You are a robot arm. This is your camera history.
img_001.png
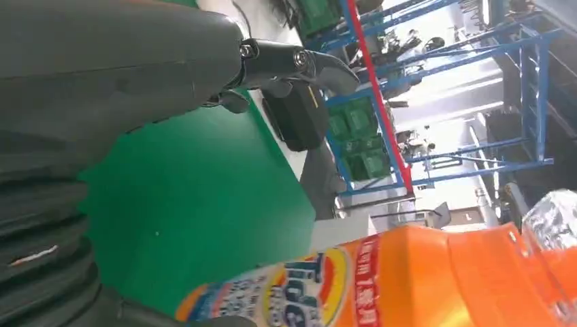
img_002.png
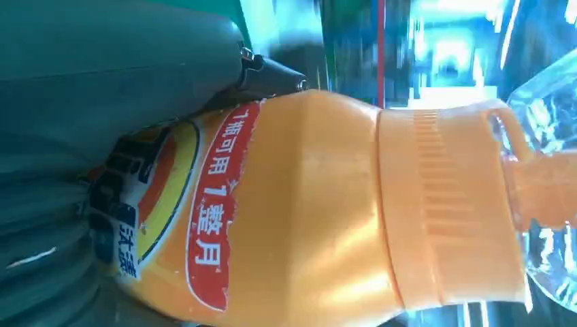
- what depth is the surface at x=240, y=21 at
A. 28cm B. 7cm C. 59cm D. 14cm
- C
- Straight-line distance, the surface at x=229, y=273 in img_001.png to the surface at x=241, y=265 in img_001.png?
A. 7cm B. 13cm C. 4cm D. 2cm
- C
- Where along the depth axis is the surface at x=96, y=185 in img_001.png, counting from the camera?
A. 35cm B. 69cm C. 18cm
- A
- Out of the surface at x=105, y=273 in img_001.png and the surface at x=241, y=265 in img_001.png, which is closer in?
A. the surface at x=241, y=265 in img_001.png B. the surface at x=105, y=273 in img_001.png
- B
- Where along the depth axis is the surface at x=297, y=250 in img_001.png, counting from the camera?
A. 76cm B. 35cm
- A
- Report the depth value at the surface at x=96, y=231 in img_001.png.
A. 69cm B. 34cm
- B
